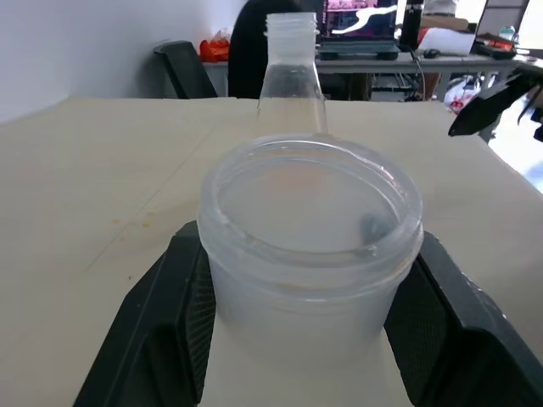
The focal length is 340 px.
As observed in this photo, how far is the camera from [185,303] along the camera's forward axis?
6.0 centimetres

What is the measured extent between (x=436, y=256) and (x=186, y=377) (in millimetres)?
56

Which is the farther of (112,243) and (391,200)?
(112,243)

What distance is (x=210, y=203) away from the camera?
7.2 cm

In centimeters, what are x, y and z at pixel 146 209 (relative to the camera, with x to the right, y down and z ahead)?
(-13.0, 0.5, 34.9)

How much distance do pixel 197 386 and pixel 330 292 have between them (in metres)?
0.033

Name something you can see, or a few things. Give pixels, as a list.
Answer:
- bottle (309, 280)

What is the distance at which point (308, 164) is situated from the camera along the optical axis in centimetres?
8.9

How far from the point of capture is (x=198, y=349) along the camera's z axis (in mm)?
67

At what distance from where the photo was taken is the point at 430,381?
6.3 cm

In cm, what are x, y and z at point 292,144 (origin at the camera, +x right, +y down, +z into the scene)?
(0.6, -1.6, 9.0)

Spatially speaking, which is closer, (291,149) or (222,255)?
(222,255)

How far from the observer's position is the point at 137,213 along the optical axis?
34.4 centimetres

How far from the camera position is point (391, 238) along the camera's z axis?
0.067 m

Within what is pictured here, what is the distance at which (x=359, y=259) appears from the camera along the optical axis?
0.062m

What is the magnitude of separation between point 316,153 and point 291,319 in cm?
4.3

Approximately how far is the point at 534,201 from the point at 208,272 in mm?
405

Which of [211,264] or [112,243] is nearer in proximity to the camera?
[211,264]
